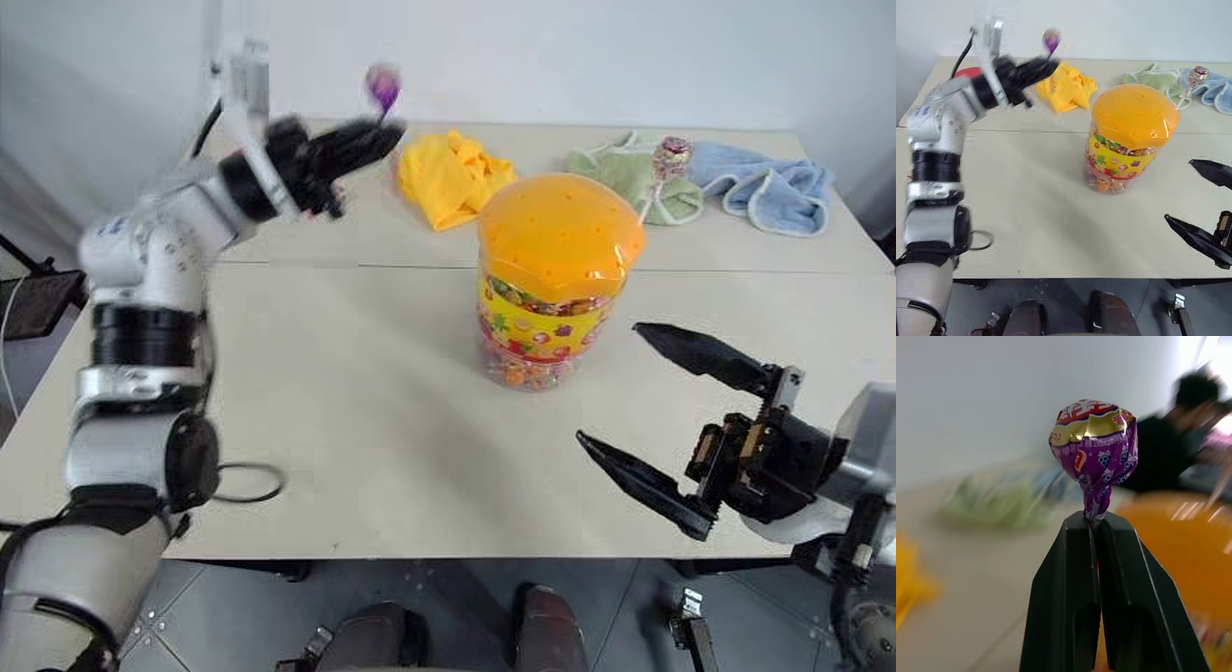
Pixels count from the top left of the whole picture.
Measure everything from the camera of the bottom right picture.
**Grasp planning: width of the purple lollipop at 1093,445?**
About 2.4 cm.

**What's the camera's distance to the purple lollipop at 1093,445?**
About 8.1 cm.

